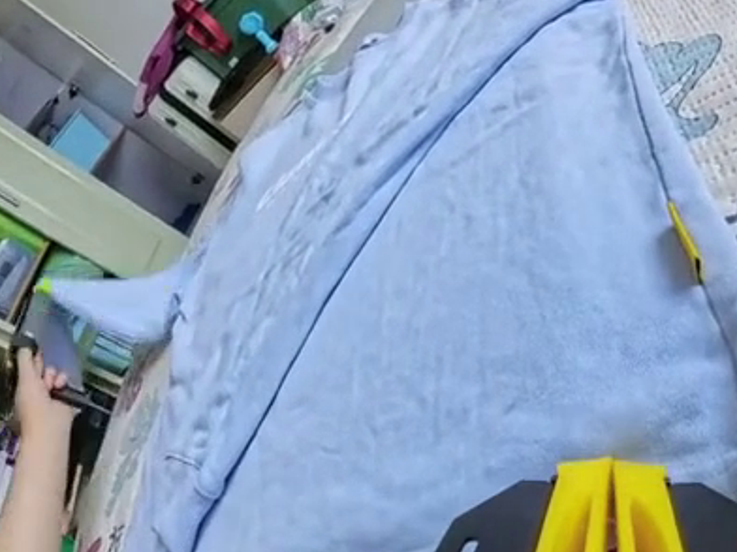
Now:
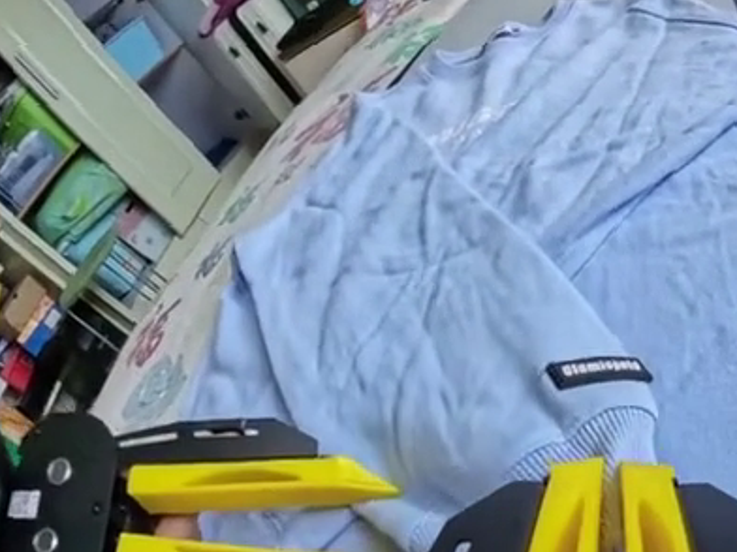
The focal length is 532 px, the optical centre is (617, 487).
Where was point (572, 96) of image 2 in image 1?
[401, 82]
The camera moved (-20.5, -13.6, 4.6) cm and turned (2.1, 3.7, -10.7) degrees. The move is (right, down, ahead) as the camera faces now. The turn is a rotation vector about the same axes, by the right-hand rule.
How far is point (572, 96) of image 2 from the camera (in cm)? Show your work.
Match in image 1: (401, 82)
Lens distortion: too large to triangulate
Depth ≈ 63.9 cm
